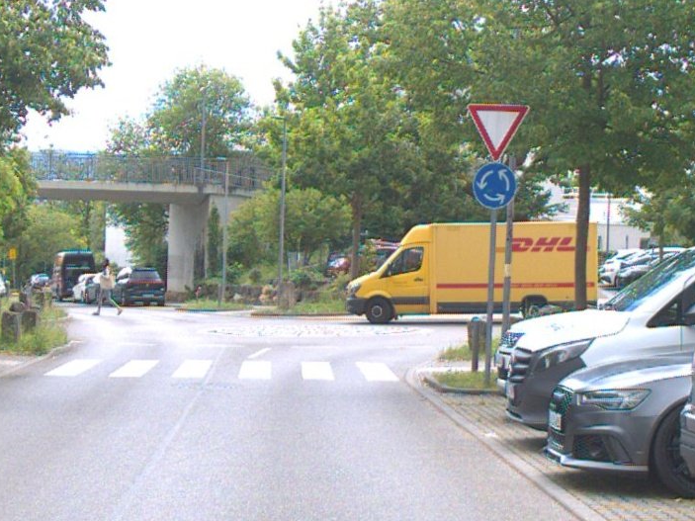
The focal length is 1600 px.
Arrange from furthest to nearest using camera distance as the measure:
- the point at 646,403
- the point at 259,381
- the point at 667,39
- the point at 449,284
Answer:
1. the point at 449,284
2. the point at 259,381
3. the point at 667,39
4. the point at 646,403

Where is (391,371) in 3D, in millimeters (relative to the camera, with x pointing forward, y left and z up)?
(25959, -715, -1717)

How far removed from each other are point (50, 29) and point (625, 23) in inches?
297

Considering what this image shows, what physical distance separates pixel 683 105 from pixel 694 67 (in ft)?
5.00

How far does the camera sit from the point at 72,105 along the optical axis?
21.7 m

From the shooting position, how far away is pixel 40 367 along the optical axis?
2605 centimetres

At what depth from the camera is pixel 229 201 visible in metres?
77.4

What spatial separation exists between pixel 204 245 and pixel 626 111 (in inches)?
2295

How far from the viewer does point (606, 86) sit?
78.2 feet

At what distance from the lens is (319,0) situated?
78264mm

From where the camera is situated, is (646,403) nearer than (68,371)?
Yes

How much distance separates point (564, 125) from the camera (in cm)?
2333

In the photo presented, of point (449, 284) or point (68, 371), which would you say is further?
point (449, 284)

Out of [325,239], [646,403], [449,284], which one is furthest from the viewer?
[325,239]

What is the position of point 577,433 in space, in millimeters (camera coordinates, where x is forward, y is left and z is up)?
(11816, -1701, -1220)

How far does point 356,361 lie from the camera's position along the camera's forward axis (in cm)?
2836

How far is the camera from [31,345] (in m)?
28.9

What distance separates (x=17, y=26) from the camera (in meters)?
19.9

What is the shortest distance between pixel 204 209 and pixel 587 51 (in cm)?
5710

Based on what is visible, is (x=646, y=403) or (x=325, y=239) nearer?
(x=646, y=403)

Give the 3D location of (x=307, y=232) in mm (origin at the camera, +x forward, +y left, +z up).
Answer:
(67884, 1672, 1114)

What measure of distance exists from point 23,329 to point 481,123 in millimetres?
11231

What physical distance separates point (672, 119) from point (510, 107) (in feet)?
10.2
